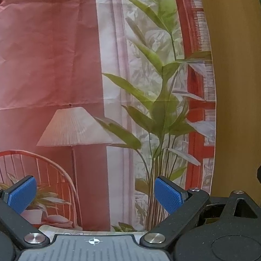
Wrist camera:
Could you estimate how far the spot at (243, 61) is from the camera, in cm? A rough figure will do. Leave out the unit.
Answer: 69
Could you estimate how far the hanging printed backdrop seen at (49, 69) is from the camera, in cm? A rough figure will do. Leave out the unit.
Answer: 57
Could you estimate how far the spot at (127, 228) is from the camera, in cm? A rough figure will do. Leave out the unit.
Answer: 75
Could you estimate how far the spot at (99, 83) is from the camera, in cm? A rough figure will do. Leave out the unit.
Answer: 60
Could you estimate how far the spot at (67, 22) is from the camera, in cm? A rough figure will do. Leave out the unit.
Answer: 55
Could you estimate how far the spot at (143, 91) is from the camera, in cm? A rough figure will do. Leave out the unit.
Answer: 63
